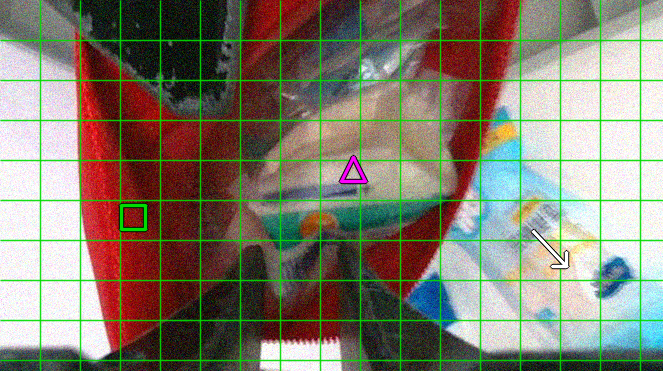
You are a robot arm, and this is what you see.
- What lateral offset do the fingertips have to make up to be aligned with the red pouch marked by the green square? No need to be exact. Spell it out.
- Three centimetres to the left.
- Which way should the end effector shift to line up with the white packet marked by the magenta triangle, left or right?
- Right.
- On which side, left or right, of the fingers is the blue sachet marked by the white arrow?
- Right.
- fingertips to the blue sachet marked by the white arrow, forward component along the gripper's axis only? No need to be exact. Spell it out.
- Seven centimetres.
